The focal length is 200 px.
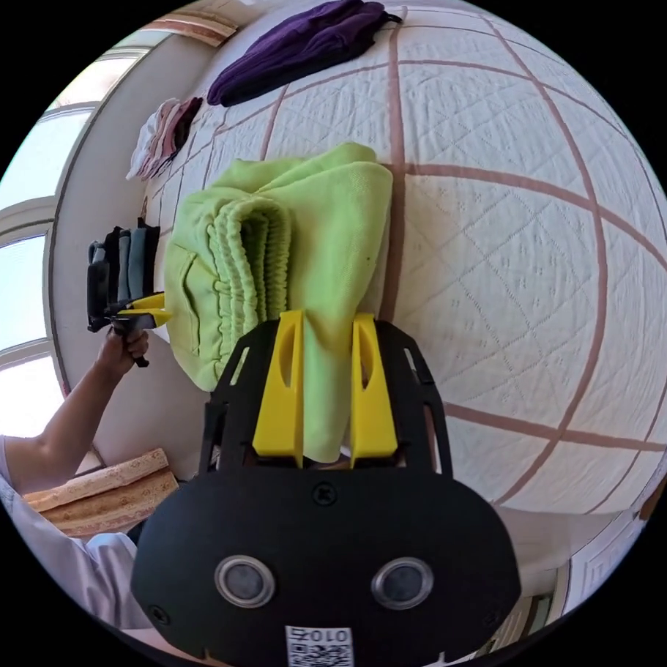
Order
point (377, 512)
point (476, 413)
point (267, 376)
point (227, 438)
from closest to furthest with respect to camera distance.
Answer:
point (377, 512) → point (227, 438) → point (267, 376) → point (476, 413)

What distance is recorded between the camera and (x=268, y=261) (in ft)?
0.439

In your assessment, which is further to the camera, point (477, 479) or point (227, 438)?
point (477, 479)

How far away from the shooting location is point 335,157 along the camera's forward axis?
3.87 inches

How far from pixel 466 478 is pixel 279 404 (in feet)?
0.514

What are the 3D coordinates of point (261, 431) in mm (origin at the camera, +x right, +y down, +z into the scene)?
(-24, 33, 62)

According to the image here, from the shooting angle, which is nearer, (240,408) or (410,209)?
(240,408)

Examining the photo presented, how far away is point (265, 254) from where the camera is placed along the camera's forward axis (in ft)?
0.435

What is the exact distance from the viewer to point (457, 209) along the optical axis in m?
0.094

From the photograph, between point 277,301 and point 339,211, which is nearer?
point 339,211

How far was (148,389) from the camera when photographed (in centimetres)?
79.3

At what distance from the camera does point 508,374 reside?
9.4 centimetres

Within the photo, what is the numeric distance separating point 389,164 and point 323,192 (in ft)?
0.170

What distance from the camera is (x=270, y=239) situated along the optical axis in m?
0.128

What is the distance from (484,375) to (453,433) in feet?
0.152

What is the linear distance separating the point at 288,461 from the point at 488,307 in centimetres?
12.4

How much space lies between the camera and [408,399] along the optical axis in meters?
0.074

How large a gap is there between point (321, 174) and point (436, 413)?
0.139 metres

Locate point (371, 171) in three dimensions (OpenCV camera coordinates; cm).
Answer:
(2.0, -8.6, 8.9)

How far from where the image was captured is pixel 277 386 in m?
0.076

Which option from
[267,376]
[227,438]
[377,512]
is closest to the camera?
[377,512]

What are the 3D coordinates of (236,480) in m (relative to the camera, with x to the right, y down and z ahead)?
(-0.027, 0.040, 0.044)

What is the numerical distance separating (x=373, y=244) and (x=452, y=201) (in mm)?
58
